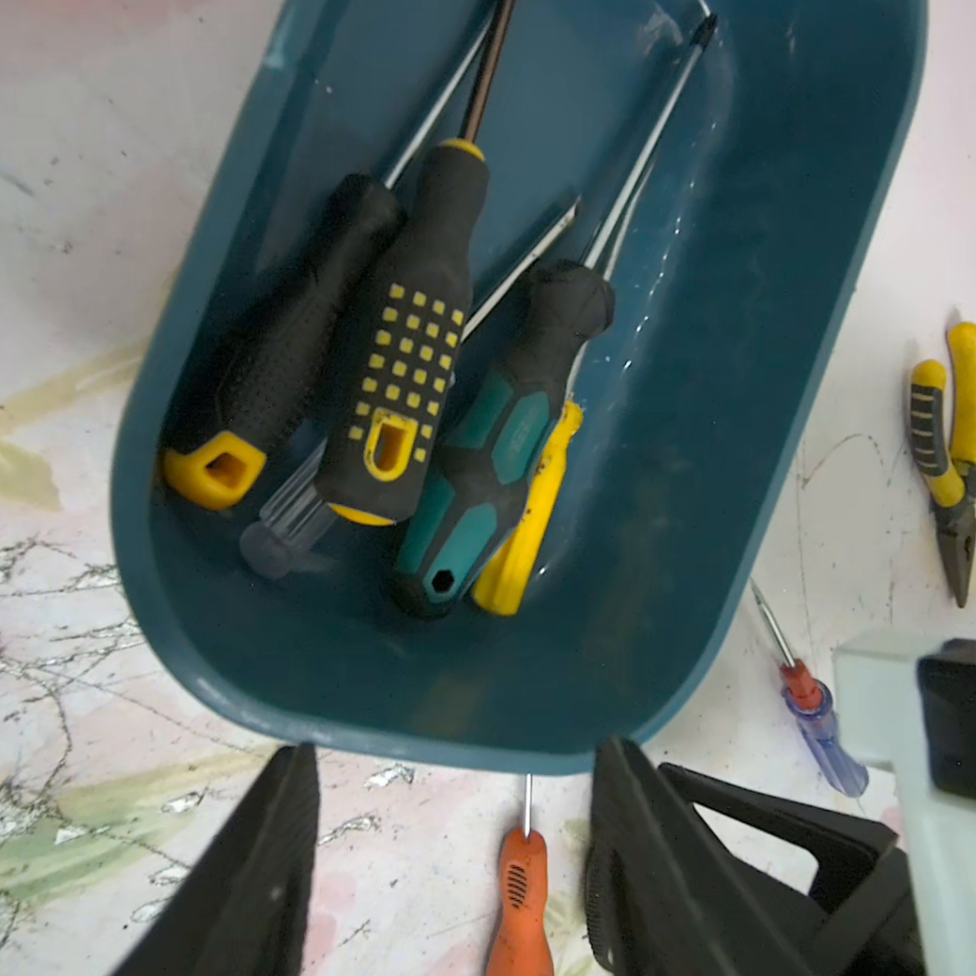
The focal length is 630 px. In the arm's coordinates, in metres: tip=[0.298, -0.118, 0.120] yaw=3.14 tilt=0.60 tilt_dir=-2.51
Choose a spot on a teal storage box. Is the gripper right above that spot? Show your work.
Teal storage box: pixel (301, 653)
Where the gripper would land: (299, 584)
Gap right in the image ≈ -0.007 m
Gap up in the image ≈ -0.006 m
Image right, in the arm's axes = (cos(yaw), sin(yaw)) = (cos(3.14), sin(3.14)) = (-1.000, 0.002)
Image up, in the arm's axes = (-sin(yaw), cos(yaw)) = (-0.002, -1.000)
Move = gap right · image right + gap up · image up = -0.007 · (-1.000, 0.002) + (-0.006) · (-0.002, -1.000) = (0.007, 0.006) m
New position = tip + move = (0.298, -0.118) + (0.007, 0.006) = (0.305, -0.112) m
Length of the move = √(0.007² + 0.006²) = 0.009 m
Lined up (within 0.02 m)? 0.009 < 0.02, so yes
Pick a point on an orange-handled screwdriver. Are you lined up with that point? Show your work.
Orange-handled screwdriver: pixel (526, 942)
Where the gripper would land: (299, 584)
Gap right in the image ≈ 0.080 m
Gap up in the image ≈ -0.145 m
Image right, in the arm's axes = (cos(yaw), sin(yaw)) = (cos(3.14), sin(3.14)) = (-1.000, 0.002)
Image up, in the arm's axes = (-sin(yaw), cos(yaw)) = (-0.002, -1.000)
Move = gap right · image right + gap up · image up = 0.080 · (-1.000, 0.002) + (-0.145) · (-0.002, -1.000) = (-0.080, 0.145) m
New position = tip + move = (0.298, -0.118) + (-0.080, 0.145) = (0.218, 0.027) m
Length of the move = √((-0.080)² + 0.145²) = 0.166 m
Lined up (within 0.02 m)? 0.166 ≥ 0.02, so no
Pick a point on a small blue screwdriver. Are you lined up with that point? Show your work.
Small blue screwdriver: pixel (808, 696)
Where the gripper would land: (299, 584)
Gap right in the image ≈ 0.240 m
Gap up in the image ≈ -0.098 m
Image right, in the arm's axes = (cos(yaw), sin(yaw)) = (cos(3.14), sin(3.14)) = (-1.000, 0.002)
Image up, in the arm's axes = (-sin(yaw), cos(yaw)) = (-0.002, -1.000)
Move = gap right · image right + gap up · image up = 0.240 · (-1.000, 0.002) + (-0.098) · (-0.002, -1.000) = (-0.240, 0.098) m
New position = tip + move = (0.298, -0.118) + (-0.240, 0.098) = (0.058, -0.020) m
Length of the move = √((-0.240)² + 0.098²) = 0.259 m
Lined up (within 0.02 m)? 0.259 ≥ 0.02, so no
